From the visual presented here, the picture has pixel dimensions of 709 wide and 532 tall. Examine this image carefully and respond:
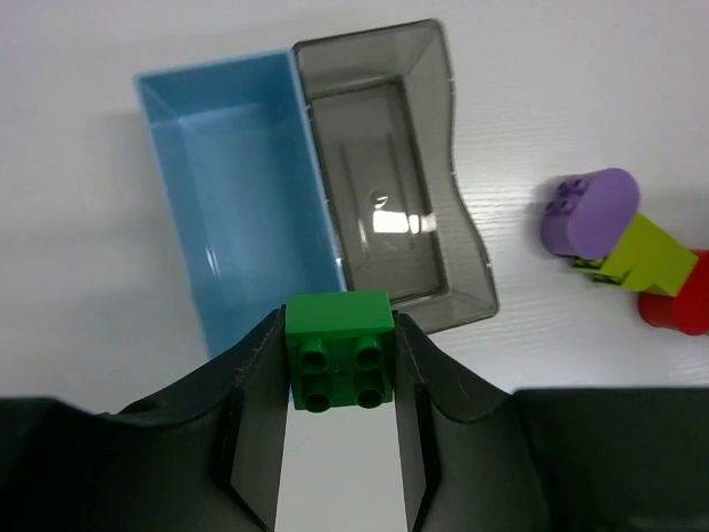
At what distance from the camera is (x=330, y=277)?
248 millimetres

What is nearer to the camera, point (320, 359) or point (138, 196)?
point (320, 359)

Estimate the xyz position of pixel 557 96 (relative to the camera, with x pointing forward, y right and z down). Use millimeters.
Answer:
(305, 141, -118)

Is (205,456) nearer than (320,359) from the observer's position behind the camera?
Yes

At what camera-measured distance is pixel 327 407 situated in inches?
5.39

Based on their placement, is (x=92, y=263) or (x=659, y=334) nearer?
(x=92, y=263)

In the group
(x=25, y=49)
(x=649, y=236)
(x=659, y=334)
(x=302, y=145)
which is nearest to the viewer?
(x=302, y=145)

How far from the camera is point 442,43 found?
227mm

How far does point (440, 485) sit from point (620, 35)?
36.0 cm

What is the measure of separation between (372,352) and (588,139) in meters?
0.27

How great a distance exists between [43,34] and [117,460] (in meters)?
0.31

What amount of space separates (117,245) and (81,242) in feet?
0.07

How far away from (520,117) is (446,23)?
8.0cm

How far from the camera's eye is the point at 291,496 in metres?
0.30

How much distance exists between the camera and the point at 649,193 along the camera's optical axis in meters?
0.32

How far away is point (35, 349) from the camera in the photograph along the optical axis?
27.2 centimetres

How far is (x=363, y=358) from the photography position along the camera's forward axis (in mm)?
131

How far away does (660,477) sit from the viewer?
0.03 m

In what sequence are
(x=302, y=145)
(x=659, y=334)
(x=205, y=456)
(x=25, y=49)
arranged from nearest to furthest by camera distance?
1. (x=205, y=456)
2. (x=302, y=145)
3. (x=25, y=49)
4. (x=659, y=334)

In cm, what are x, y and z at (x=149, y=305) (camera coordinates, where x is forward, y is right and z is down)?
(27.9, -12.7, 2.5)

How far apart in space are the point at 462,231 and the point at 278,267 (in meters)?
0.12

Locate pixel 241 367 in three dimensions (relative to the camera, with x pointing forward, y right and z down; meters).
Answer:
(0.094, -0.024, 0.021)

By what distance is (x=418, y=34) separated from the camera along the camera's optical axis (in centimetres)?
23.1
